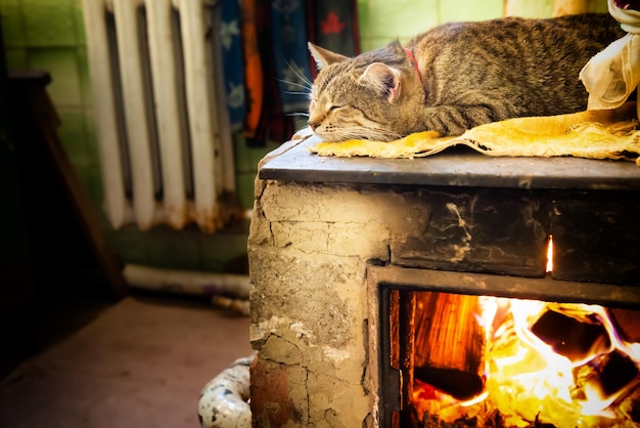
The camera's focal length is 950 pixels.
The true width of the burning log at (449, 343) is 3 in.
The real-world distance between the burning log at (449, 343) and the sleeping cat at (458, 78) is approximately 12 in.
